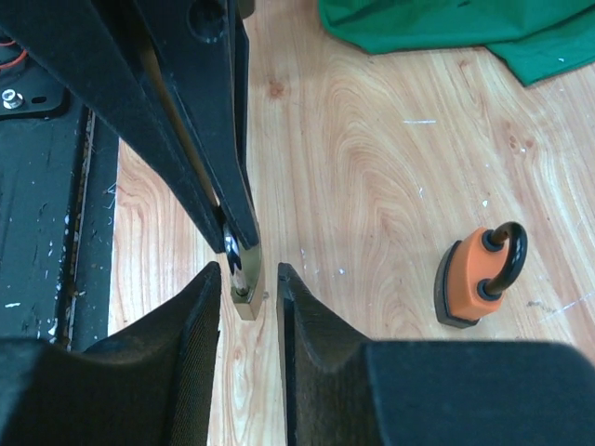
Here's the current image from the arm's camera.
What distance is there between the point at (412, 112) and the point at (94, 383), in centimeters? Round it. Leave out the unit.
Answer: 28
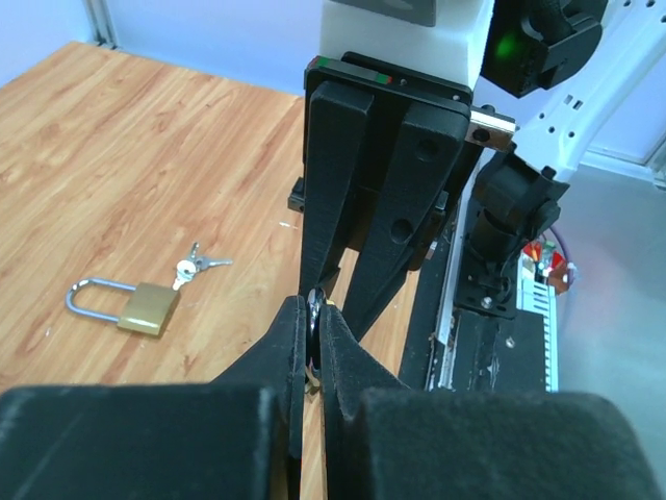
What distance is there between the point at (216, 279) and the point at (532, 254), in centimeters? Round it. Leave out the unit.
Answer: 40
